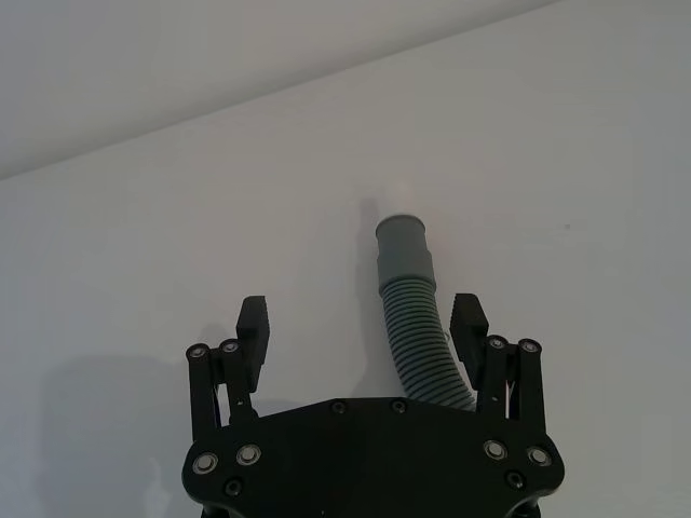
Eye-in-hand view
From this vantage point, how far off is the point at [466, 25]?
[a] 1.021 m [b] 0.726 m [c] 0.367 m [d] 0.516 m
[c]
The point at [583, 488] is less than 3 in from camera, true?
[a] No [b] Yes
[a]
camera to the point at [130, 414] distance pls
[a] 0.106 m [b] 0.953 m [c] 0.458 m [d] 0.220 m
[d]
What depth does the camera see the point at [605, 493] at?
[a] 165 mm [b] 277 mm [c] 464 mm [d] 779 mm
[a]
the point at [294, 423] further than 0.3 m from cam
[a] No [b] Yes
[a]
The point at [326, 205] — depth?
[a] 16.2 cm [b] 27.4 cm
[b]
